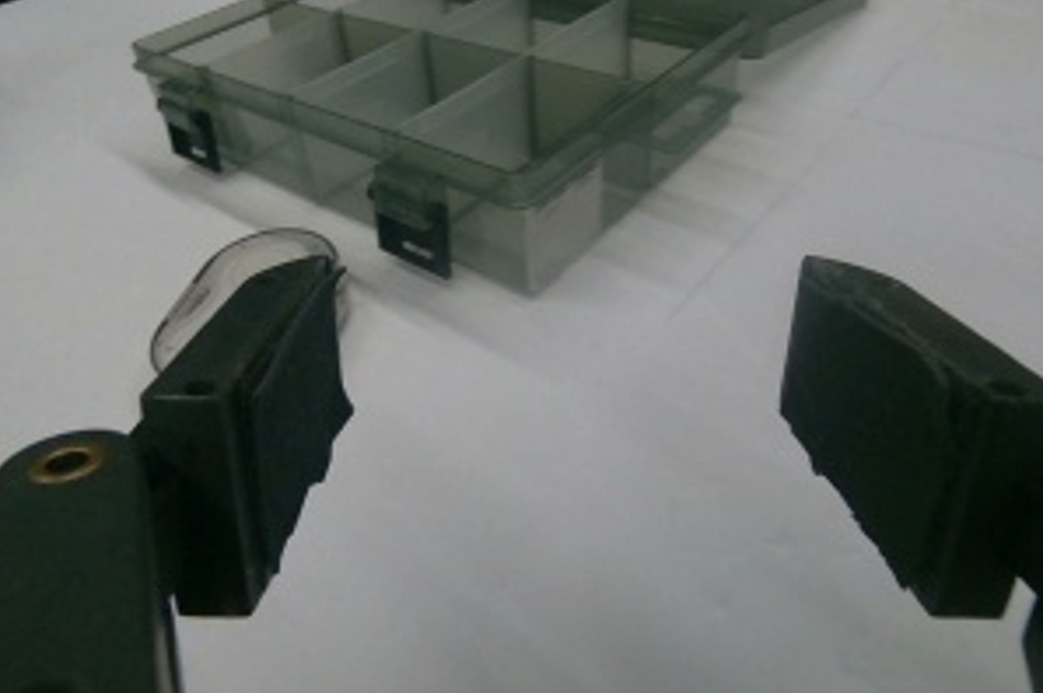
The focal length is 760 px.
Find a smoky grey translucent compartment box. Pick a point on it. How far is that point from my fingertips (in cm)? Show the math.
Where the fingertips would meet: pixel (562, 334), depth: about 11.2 cm
Smoky grey translucent compartment box: pixel (470, 89), depth: about 23.3 cm
Forward = object depth - fingertip depth = 23.3 - 11.2 = 12.1 cm
Right of the fingertips: about -1.9 cm
Down from the fingertips: about -6.8 cm
Distance = sqrt(forward^2 + right^2 + down^2) = sqrt(12.1^2 + (-1.9)^2 + (-6.8)^2) = 14.0 cm
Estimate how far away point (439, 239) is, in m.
0.212
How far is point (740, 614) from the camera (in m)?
0.143
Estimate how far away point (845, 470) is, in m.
0.089
